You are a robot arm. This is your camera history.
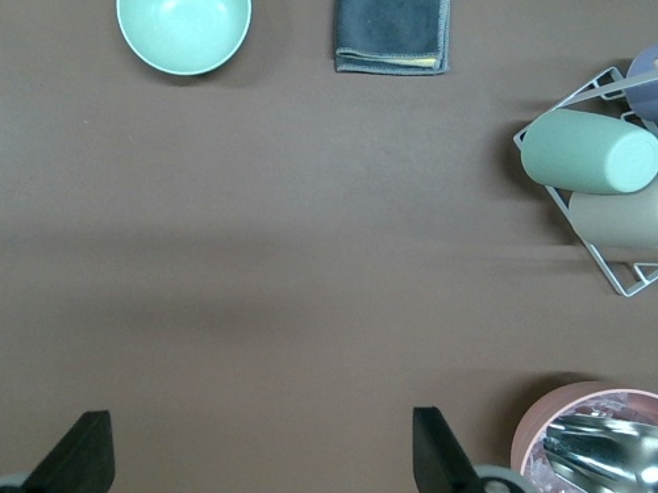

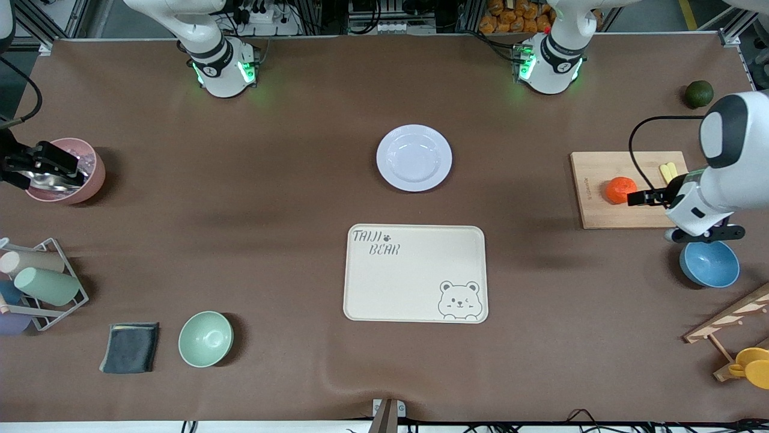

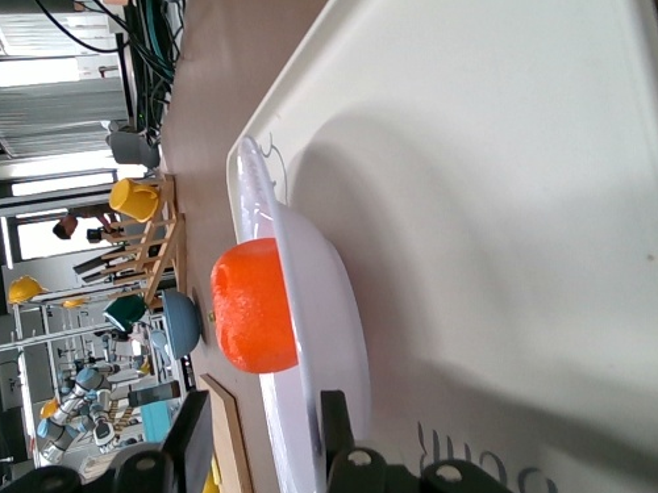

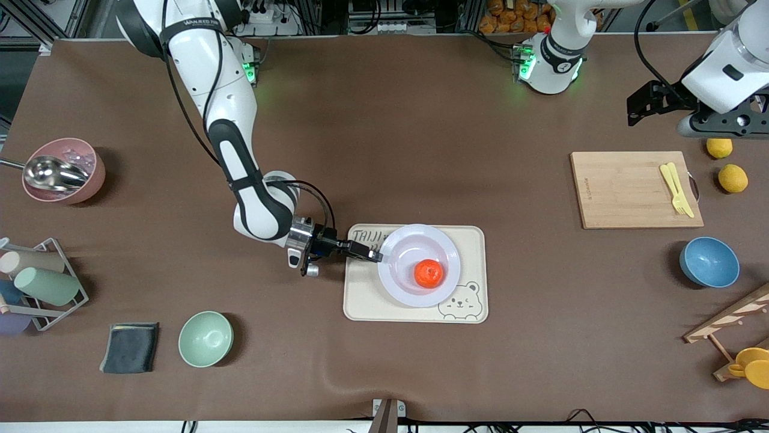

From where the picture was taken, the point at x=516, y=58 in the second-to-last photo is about 13.6 cm away.
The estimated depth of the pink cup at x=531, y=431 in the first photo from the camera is 54.3 cm.
